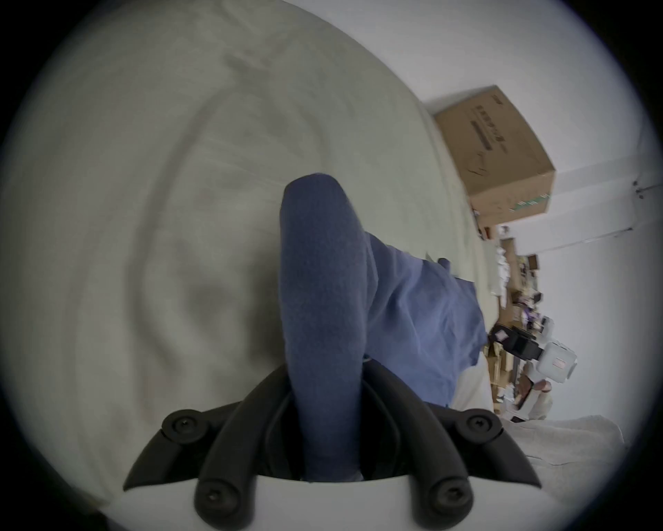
[request] Figure out whether the spot at pixel (x=399, y=421) or the spot at pixel (x=472, y=136) is nearer the camera.
[reply] The spot at pixel (x=399, y=421)
[request] Let me know the depth of the spot at pixel (x=457, y=134).
[reply] 0.669 meters
[request] How far is it from the spot at pixel (x=472, y=136) over to the spot at pixel (x=457, y=134)?
[reply] 0.082 meters
